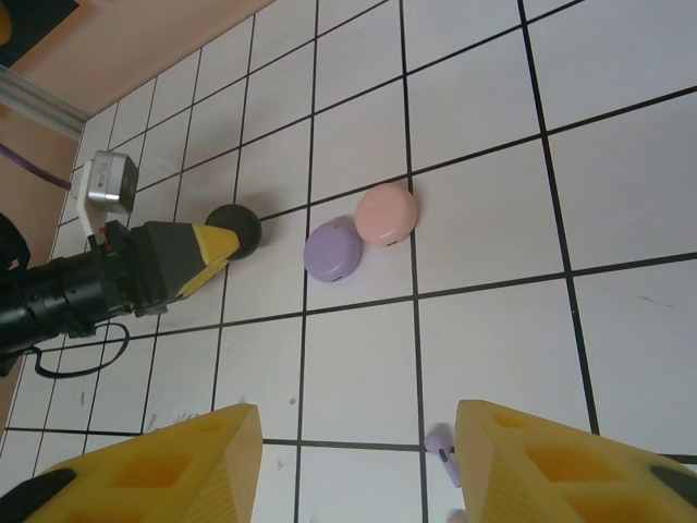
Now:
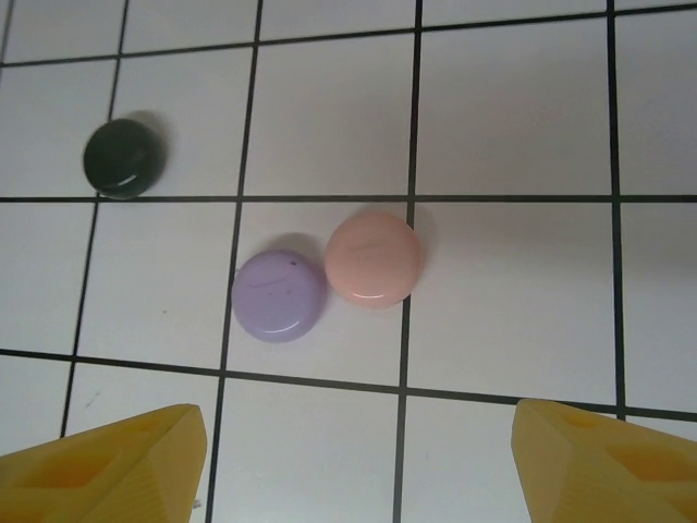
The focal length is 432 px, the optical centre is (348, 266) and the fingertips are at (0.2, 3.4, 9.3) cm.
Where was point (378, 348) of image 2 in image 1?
[397, 272]
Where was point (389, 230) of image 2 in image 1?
[390, 191]
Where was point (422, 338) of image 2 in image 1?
[425, 259]
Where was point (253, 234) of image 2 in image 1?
[316, 224]
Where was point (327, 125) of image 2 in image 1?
[355, 147]
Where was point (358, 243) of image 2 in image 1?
[374, 202]
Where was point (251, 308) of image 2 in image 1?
[313, 261]
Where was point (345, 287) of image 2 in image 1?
[369, 233]
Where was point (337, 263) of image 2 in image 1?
[361, 217]
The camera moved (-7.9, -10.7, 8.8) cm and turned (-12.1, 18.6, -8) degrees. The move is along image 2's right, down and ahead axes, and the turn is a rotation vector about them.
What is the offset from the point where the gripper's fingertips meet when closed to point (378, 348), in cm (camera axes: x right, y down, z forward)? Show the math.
In image 1: (397, 272)
Lens distortion: small
With the camera's turn undone = (397, 272) rotated by (12.1, -18.6, 8) degrees = (260, 175)
Shift in y = 175 - 348 = -173 px
Pixels from centre = 175 - 266 = -91 px
Depth = (focal length × move down - pixels from centre × move ahead) / shift = (432 × (-10.7) - (-91) × 8.8) / (-173) = (-4622.4 - (-800.8)) / (-173) = -3821.6 / (-173) = 22.1 cm
Right of the camera = (x - centre x) × depth / focal length = (378 - 348) × 22.1 / 432 = 1.5 cm
Down from the camera = (y - centre y) × depth / focal length = (348 - 266) × 22.1 / 432 = 4.2 cm
From the fingertips = (right, down, depth) - fingertips = (1.5, 4.2, 22.1) - (0.2, 3.4, 9.3) = (1.3, 0.8, 12.8) cm
Is that point where the fingertips would close? no
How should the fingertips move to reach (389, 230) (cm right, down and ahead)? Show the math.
In image 1: (390, 191)
Lens distortion: small
With the camera's turn undone = (390, 191) rotated by (12.1, -18.6, 8) degrees = (264, 86)
Shift in y = 86 - 230 = -144 px
Pixels from centre = 86 - 266 = -180 px
Depth = (focal length × move down - pixels from centre × move ahead) / shift = (432 × (-10.7) - (-180) × 8.8) / (-144) = (-4622.4 - (-1584)) / (-144) = -3038.4 / (-144) = 21.1 cm
Right of the camera = (x - centre x) × depth / focal length = (389 - 348) × 21.1 / 432 = 2.0 cm
Down from the camera = (y - centre y) × depth / focal length = (230 - 266) × 21.1 / 432 = -1.8 cm
From the fingertips = (right, down, depth) - fingertips = (2.0, -1.8, 21.1) - (0.2, 3.4, 9.3) = (1.8, -5.2, 11.8) cm
Is that point where the fingertips would close? no
